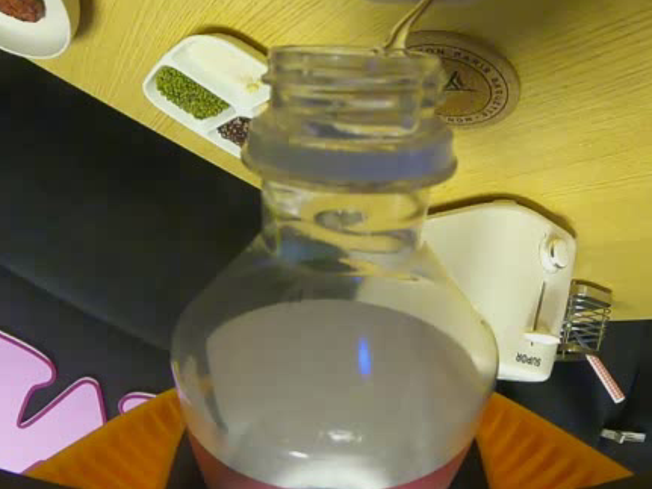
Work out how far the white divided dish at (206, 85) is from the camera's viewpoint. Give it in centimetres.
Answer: 35.5cm
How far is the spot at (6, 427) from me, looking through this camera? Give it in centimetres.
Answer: 50.9cm
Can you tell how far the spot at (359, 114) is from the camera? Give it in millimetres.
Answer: 75mm
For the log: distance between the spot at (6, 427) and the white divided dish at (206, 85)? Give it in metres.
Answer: 0.557m
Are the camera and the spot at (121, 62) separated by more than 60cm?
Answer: No
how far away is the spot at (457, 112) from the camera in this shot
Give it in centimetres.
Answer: 31.4cm
